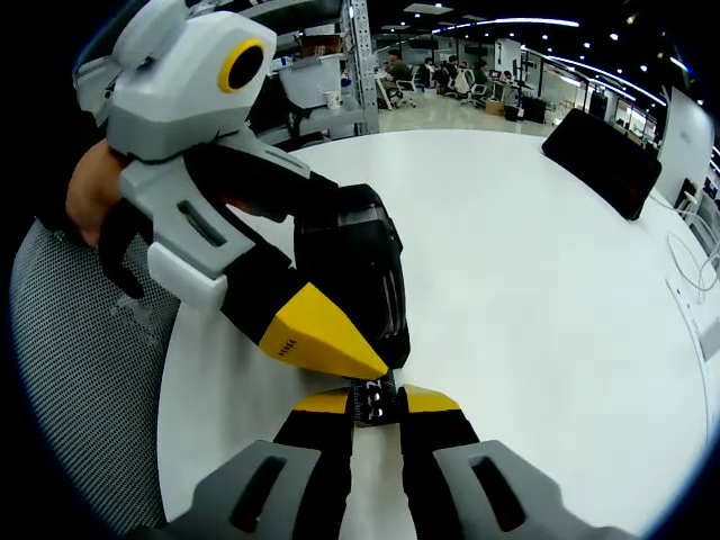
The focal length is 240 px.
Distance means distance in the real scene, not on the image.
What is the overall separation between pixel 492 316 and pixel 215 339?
0.670ft

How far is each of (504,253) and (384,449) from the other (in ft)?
0.560

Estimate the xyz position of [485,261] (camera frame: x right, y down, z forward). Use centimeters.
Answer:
(9.2, -1.2, 17.5)

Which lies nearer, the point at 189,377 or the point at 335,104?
the point at 189,377

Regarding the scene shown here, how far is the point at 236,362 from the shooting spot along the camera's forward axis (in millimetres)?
141

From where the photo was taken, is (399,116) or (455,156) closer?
(455,156)

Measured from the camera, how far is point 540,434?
8.9 centimetres

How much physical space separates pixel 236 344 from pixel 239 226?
0.107 metres

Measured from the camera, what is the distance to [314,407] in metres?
0.082

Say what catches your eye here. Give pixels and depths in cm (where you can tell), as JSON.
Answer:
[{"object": "case", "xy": [356, 271], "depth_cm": 8.7}, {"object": "mesh chair", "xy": [79, 372]}]

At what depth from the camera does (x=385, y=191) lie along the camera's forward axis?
253mm

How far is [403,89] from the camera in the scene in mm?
3366

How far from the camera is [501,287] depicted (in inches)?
6.23

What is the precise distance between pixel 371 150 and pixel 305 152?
0.410ft

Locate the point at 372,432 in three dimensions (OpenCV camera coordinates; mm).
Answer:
(2, 84, 109)

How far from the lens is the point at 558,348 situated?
12.0cm

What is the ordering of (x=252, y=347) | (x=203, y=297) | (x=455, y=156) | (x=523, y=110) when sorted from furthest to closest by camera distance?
(x=523, y=110) → (x=455, y=156) → (x=252, y=347) → (x=203, y=297)

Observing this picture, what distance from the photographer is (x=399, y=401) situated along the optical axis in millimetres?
98
